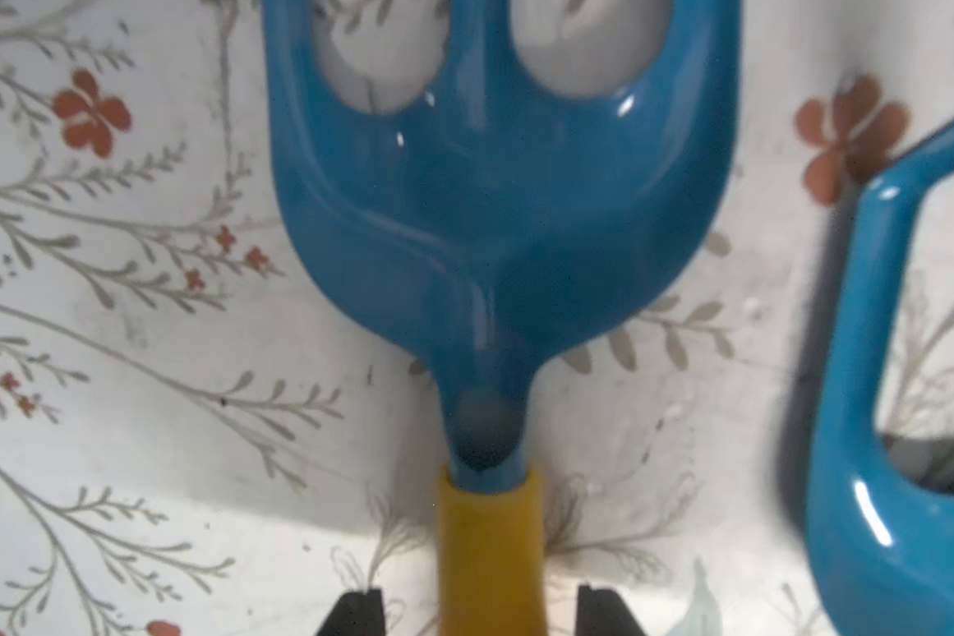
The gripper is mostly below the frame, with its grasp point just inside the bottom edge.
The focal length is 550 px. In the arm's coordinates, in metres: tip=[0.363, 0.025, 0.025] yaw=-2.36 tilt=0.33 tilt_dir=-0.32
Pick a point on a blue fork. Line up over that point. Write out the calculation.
Blue fork: at (495, 195)
Going straight down, the gripper lands at: (471, 617)
Gap right in the image ≈ 0.003 m
Gap up in the image ≈ 0.067 m
Image right, in the arm's axes = (cos(yaw), sin(yaw)) = (cos(-2.36), sin(-2.36)) = (-0.710, -0.704)
Image up, in the arm's axes = (-sin(yaw), cos(yaw)) = (0.704, -0.710)
Move = gap right × image right + gap up × image up = 0.003 × (-0.710, -0.704) + 0.067 × (0.704, -0.710) = (0.045, -0.050) m
New position = tip + move = (0.363, 0.025) + (0.045, -0.050) = (0.408, -0.025) m
Distance to move = √(0.045² + (-0.050)²) = 0.067 m
Already lined up (within 0.02 m)? 0.067 ≥ 0.02, so no
